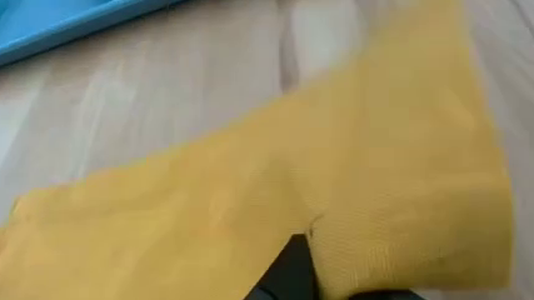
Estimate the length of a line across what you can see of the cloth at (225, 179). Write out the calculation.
Actual span ~ 24.0 cm
Edge pixels: (1, 227), (492, 124)
Span in pixels = sqrt((492 - 1)**2 + (227 - 124)**2) = 502 px
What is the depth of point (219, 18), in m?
0.286
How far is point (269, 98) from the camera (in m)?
0.213
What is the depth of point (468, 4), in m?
0.209
